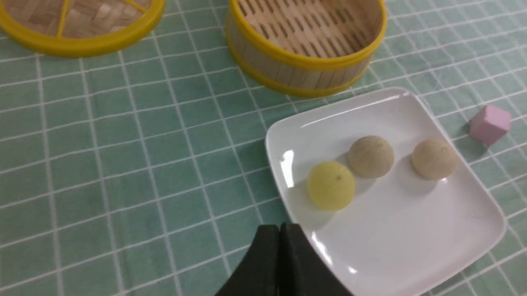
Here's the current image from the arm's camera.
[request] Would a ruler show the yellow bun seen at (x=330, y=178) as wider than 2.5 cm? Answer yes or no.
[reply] Yes.
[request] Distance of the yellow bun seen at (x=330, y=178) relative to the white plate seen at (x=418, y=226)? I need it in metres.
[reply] 0.125 m.
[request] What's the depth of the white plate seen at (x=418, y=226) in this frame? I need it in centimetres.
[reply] 42.5 cm.
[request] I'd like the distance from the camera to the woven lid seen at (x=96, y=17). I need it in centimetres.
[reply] 48.3 cm.
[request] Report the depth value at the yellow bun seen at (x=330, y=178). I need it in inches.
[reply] 15.4 in.
